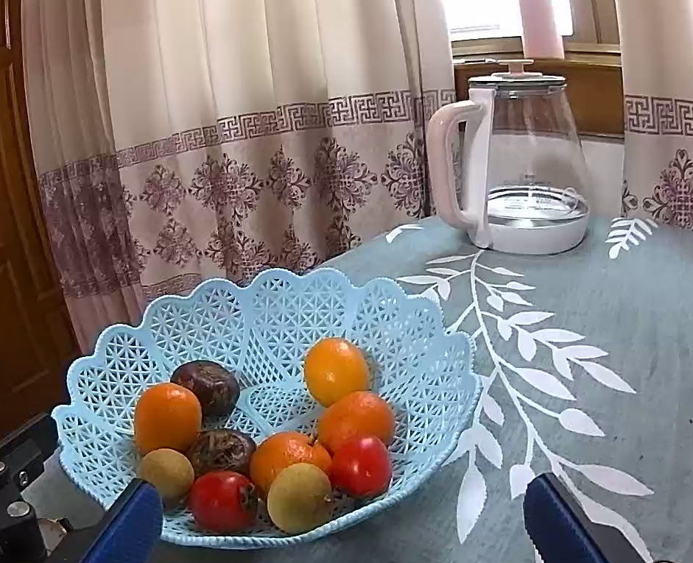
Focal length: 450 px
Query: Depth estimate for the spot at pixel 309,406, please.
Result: 10.3 in
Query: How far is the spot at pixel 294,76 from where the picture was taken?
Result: 29.2 in
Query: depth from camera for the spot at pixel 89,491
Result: 5.5 in
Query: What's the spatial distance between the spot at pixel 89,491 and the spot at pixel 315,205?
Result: 28.5 in
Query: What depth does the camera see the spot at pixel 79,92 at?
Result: 46.1 in
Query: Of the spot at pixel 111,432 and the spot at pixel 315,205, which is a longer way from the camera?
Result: the spot at pixel 315,205
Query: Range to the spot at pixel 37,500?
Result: 7.8 in
